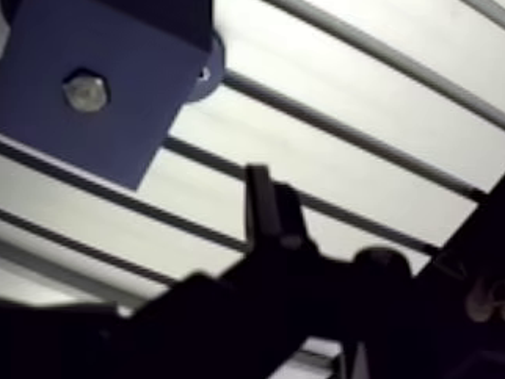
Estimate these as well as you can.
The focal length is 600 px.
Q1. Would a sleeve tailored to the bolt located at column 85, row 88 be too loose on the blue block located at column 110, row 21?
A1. no

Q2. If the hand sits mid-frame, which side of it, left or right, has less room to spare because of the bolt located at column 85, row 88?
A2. left

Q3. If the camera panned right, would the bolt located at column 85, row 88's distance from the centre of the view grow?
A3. yes

